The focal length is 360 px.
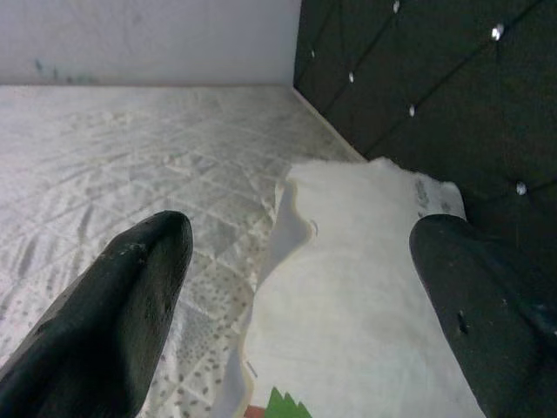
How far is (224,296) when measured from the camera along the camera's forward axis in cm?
53.8

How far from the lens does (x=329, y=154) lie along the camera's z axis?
3.084 feet

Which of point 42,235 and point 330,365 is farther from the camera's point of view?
point 42,235

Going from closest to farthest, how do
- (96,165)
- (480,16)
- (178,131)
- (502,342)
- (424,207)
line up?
(502,342) < (424,207) < (480,16) < (96,165) < (178,131)

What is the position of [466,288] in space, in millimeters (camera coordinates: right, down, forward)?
(39, 17, 75)

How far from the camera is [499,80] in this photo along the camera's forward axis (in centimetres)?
54.9

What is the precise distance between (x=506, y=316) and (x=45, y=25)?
1.366 m

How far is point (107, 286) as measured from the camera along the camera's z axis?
63 millimetres

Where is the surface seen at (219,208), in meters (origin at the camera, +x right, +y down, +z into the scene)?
(-0.125, 0.000, 0.709)

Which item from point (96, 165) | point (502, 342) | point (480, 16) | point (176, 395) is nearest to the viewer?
point (502, 342)

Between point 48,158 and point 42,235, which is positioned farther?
point 48,158

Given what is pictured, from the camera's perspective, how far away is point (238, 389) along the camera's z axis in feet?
1.028

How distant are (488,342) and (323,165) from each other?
1.853ft

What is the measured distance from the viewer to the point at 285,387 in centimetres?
29.8

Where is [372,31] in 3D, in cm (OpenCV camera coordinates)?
(21.3, -42.0, 83.7)

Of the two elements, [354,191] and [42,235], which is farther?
[42,235]

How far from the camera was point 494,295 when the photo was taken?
0.066 m

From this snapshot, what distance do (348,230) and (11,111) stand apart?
39.76 inches

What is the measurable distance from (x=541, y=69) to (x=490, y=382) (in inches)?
22.57

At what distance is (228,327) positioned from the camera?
495 mm

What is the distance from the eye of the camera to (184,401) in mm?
408

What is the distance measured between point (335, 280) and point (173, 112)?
0.863 metres

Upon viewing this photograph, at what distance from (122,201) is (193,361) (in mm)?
380
